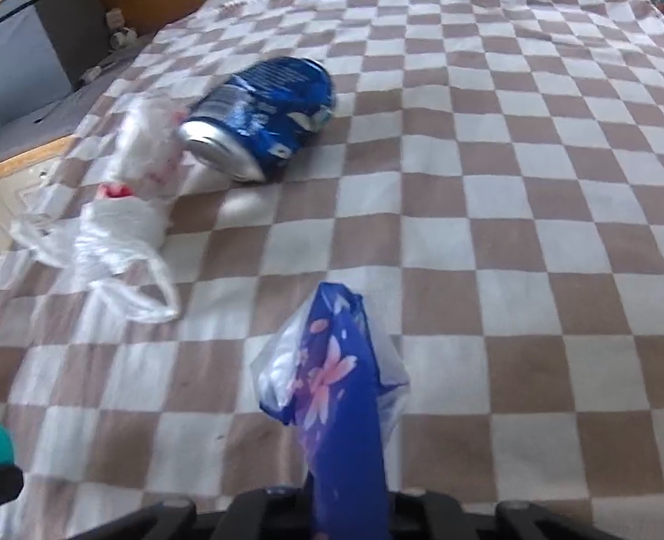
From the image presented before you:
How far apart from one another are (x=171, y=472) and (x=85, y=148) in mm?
329

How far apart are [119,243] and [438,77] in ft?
0.924

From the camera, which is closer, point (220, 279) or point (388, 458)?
point (388, 458)

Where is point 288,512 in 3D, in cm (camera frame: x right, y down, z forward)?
(-1.0, 5.1, 9.0)

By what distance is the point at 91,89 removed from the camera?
1.099 m

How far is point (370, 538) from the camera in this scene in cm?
7.9

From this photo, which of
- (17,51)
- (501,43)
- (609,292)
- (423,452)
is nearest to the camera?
(423,452)

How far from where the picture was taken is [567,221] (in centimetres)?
24.1

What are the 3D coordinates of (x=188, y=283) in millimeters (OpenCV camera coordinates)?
(-78, 6, 250)

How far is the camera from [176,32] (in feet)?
1.871

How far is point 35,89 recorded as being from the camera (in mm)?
1092

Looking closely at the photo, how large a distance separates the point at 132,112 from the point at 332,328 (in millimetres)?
244

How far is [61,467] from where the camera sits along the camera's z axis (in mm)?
187

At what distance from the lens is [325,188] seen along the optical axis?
28.4 centimetres

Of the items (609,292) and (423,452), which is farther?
(609,292)

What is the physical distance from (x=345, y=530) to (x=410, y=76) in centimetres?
36.6

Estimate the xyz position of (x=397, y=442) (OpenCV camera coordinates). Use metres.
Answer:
(0.025, 0.067, 0.175)

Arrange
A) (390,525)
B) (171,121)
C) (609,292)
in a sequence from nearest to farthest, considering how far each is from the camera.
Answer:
1. (390,525)
2. (609,292)
3. (171,121)

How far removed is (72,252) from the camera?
9.24 inches

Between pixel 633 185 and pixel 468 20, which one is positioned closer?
pixel 633 185

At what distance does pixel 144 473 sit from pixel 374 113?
0.278 metres

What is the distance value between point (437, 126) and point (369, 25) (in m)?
0.226

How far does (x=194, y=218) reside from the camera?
0.943 feet
